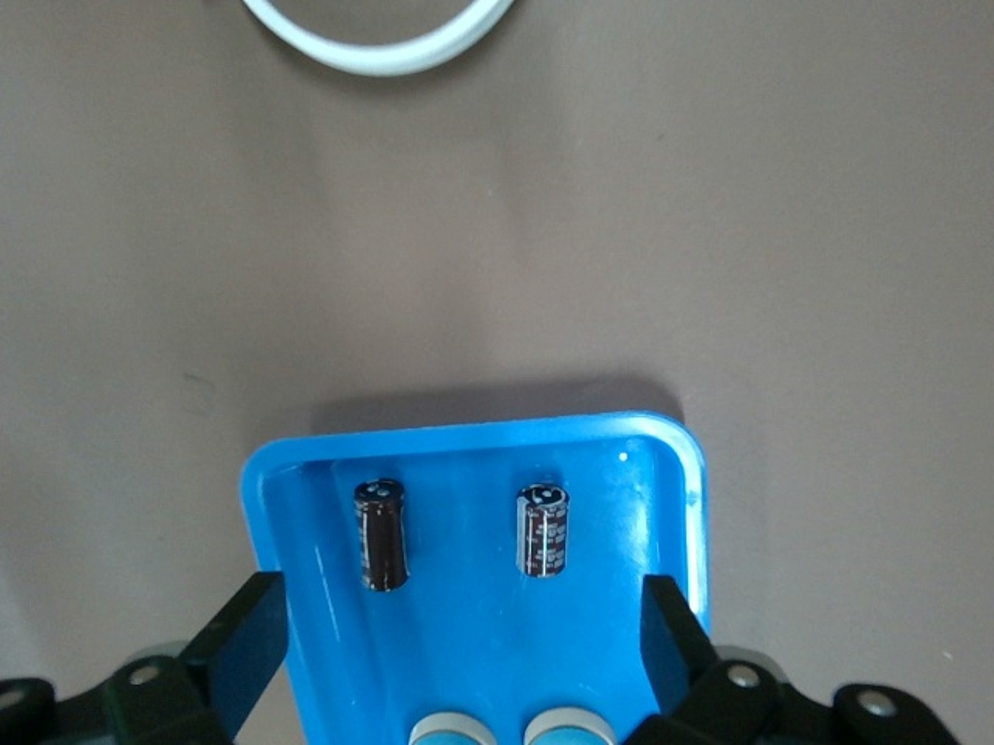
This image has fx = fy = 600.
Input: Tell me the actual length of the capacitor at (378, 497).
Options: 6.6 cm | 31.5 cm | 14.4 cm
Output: 6.6 cm
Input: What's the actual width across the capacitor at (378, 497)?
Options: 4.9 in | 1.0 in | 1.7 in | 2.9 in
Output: 1.0 in
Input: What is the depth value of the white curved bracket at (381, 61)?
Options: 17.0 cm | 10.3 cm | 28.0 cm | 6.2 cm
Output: 28.0 cm
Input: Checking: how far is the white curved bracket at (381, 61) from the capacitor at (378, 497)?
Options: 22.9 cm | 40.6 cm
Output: 22.9 cm
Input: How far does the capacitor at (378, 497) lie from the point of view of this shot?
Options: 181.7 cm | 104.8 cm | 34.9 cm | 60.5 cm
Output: 34.9 cm
